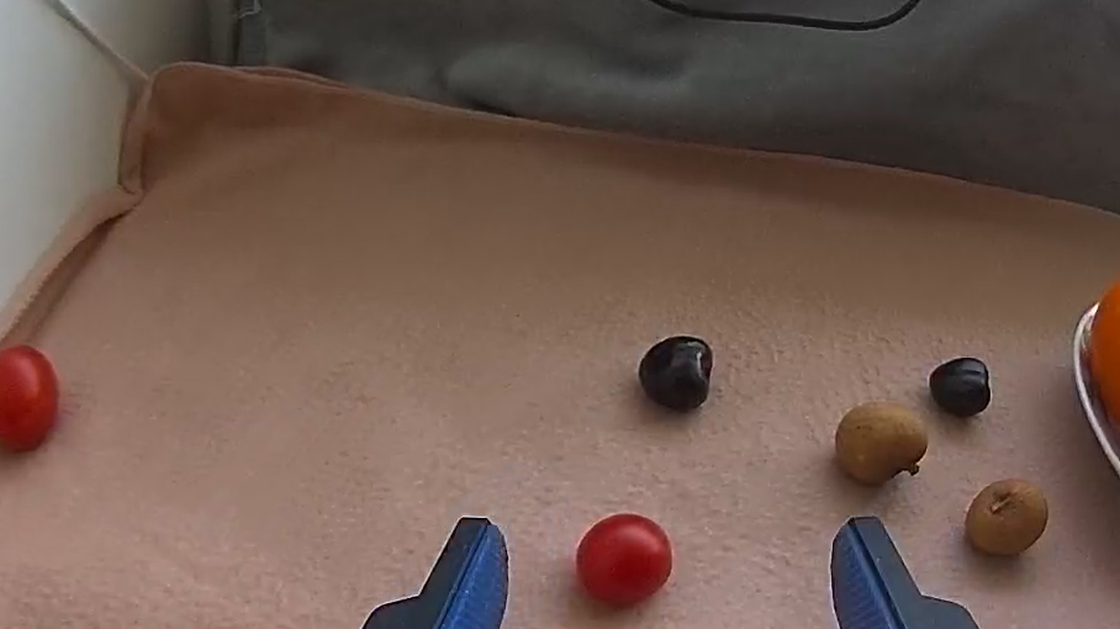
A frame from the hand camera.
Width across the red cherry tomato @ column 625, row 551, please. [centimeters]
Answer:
2.5 cm
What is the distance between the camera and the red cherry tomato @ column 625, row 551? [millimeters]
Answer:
188 mm
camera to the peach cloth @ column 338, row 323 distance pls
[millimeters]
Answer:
249 mm
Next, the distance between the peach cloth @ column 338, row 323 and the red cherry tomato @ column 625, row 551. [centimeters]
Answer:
13.6 cm
